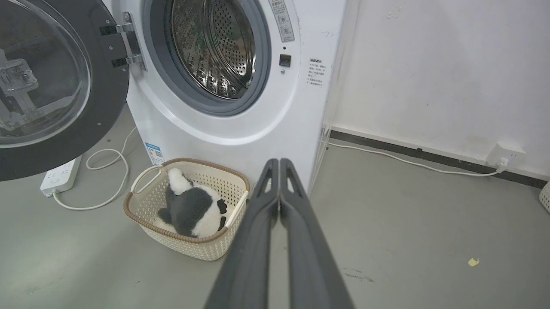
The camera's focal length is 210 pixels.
| sensor-to-white washing machine at 240,129 distance | 0.555 meters |
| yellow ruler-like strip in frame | no |
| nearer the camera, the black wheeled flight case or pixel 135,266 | not found |
| pixel of the washing machine door | 56,85 |
